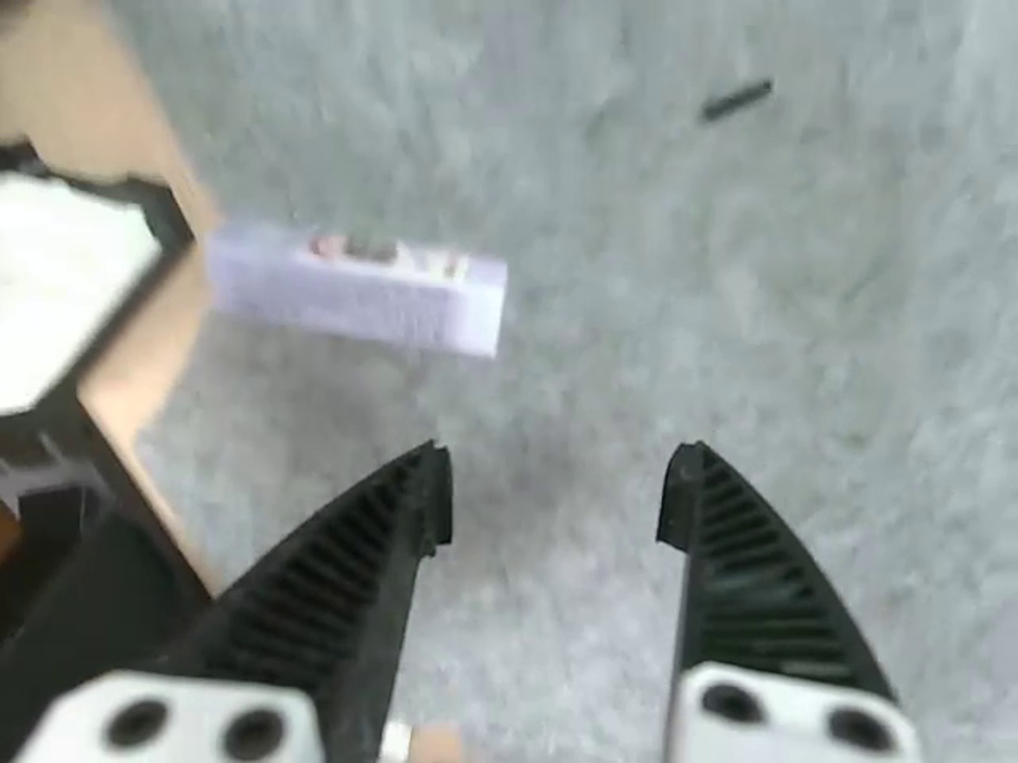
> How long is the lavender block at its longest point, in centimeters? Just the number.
6.3
